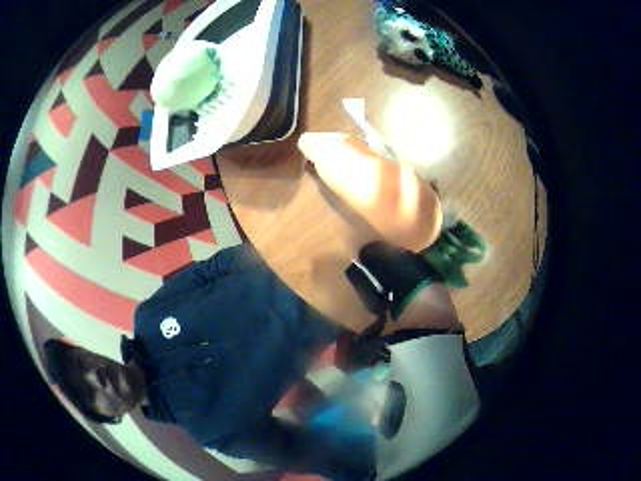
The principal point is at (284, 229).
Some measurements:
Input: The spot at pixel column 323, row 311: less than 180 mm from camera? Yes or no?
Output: no
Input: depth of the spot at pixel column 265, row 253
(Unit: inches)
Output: 10.6 in
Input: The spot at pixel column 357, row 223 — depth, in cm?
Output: 17.3 cm
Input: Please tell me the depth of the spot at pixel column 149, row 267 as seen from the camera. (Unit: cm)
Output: 92.6 cm
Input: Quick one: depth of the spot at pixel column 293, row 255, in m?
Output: 0.236 m
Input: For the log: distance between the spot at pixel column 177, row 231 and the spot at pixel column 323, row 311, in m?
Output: 1.454 m
